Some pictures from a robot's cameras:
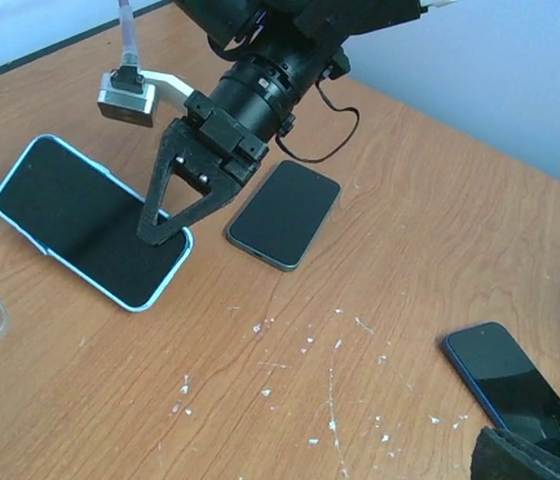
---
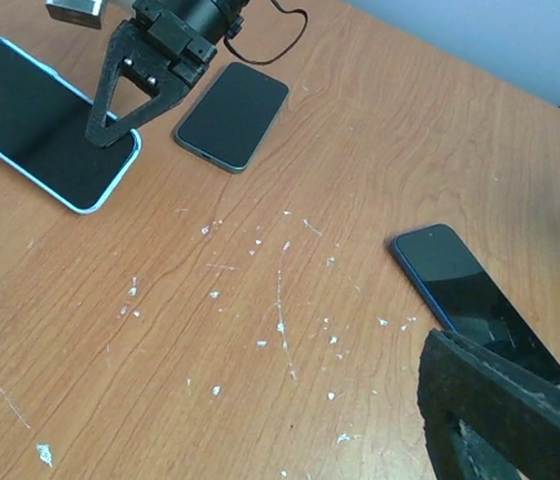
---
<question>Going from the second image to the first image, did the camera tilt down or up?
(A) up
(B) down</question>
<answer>A</answer>
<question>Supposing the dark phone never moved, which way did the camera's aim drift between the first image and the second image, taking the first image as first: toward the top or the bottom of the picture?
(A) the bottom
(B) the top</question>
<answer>A</answer>
